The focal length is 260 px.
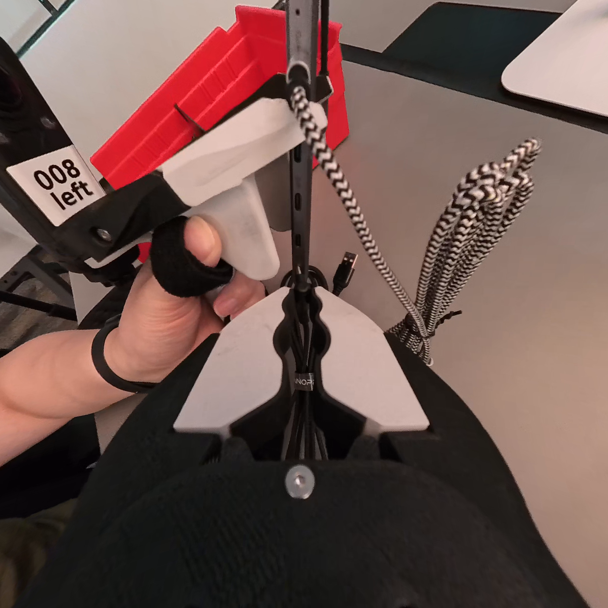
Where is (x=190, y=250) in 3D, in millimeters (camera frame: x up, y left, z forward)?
(22, 47, 106)

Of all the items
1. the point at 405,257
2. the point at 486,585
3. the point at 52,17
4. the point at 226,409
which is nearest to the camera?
the point at 486,585

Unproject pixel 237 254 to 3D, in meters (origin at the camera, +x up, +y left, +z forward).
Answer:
(0.023, 0.031, 0.116)

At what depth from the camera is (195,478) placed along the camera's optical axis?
0.051 metres

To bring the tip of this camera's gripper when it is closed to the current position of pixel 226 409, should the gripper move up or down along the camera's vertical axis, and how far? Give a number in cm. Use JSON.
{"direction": "down", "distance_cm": 3.5}

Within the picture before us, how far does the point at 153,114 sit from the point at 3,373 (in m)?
0.350

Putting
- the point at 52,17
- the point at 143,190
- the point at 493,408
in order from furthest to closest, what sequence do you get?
the point at 52,17 → the point at 493,408 → the point at 143,190

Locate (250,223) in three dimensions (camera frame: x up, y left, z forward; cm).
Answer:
(3.3, 2.2, 10.3)

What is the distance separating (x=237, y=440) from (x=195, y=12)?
9.738ft

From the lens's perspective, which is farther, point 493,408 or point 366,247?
point 493,408

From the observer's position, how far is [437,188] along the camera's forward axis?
9.93 inches

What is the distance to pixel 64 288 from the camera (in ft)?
3.972

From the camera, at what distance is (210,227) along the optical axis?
0.106m

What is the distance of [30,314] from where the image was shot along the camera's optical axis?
1.956 m

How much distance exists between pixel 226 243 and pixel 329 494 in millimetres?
99

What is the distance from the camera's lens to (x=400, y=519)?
0.148ft

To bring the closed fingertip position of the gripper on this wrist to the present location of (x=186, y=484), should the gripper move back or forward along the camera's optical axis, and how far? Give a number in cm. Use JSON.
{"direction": "back", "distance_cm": 9.5}

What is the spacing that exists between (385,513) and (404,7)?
0.575 meters

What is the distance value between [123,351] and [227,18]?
117.02 inches

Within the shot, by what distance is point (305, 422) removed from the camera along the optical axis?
0.148 metres

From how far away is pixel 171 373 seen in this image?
0.259 feet

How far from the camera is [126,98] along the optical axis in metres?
1.980

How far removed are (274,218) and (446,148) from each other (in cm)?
22.7

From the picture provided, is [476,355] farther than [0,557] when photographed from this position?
No

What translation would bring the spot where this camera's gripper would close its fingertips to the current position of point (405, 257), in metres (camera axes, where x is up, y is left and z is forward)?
(0.037, -0.097, 0.096)

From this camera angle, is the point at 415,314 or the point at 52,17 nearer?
the point at 415,314

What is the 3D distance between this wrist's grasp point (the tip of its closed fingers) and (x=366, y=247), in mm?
64
